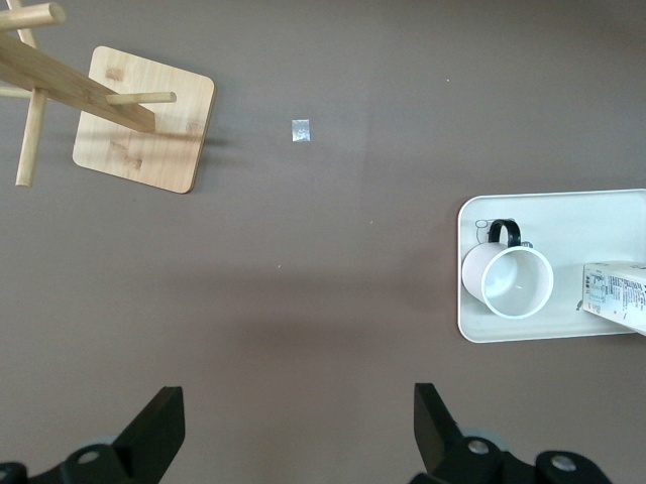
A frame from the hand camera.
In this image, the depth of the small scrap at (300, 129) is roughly 54 cm.
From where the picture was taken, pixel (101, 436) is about 58 cm away.
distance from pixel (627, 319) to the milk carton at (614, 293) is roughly 4 cm
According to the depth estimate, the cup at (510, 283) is 58 cm from the camera.
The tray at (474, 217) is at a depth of 56 cm.
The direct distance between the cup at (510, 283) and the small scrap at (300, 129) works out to 38 cm.
